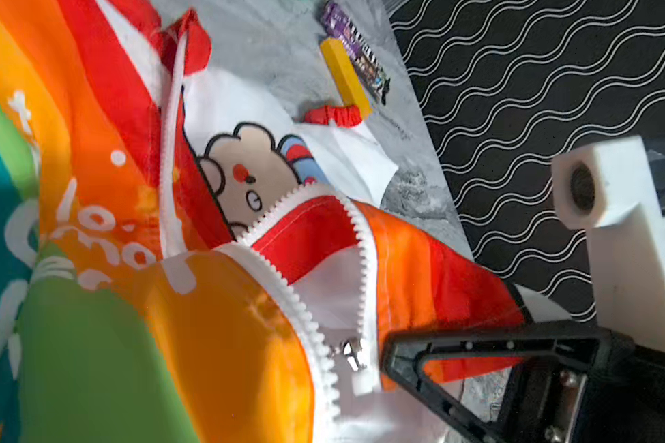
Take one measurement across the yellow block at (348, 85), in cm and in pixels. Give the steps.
Actual size ~ 9.6 cm
Edges: (327, 38), (364, 118)
Apparent size = sqrt((364 - 327)**2 + (118 - 38)**2) = 88 px
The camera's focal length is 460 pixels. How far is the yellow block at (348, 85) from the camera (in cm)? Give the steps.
Depth = focal length * actual size / apparent size = 460 * 9.6 / 88 = 50.2 cm
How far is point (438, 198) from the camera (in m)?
0.647
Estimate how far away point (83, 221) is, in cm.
22.5
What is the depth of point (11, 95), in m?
0.199
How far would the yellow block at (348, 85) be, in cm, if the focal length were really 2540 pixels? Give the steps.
Depth = focal length * actual size / apparent size = 2540 * 9.6 / 88 = 277.1 cm
